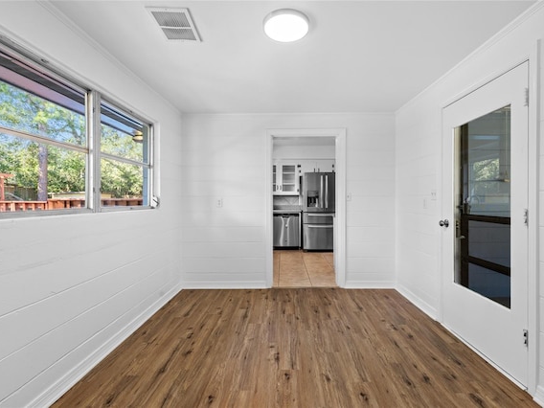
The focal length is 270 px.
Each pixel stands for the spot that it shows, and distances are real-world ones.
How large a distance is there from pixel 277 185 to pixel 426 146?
164 inches

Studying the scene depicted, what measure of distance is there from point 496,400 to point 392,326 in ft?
3.27

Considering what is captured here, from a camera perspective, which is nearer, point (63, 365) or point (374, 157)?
point (63, 365)

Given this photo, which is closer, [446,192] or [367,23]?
[367,23]

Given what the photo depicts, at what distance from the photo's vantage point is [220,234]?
12.3 ft

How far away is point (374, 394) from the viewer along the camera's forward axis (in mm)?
1658

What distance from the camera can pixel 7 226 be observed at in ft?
4.80

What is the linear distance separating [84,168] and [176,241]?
1.66 meters

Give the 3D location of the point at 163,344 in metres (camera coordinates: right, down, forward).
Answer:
(-0.91, 1.18, 2.32)

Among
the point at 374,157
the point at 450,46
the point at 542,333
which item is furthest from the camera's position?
the point at 374,157

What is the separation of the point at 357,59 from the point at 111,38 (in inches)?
75.0

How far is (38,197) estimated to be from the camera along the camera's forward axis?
5.78 ft

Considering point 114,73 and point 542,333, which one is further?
point 114,73

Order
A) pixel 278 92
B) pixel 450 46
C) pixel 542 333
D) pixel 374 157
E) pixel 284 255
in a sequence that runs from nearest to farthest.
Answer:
pixel 542 333, pixel 450 46, pixel 278 92, pixel 374 157, pixel 284 255

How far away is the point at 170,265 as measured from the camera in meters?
3.41

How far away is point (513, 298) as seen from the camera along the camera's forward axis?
1.75 meters

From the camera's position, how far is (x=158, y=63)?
2.40m

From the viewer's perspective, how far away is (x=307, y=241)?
637 cm

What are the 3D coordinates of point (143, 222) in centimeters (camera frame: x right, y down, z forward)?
(-128, 19, 277)

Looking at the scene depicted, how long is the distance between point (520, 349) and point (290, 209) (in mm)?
5350

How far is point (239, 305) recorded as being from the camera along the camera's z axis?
313 centimetres

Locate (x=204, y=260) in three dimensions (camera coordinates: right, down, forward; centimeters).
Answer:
(-92, 77, 376)

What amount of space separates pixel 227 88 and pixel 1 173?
1.98m
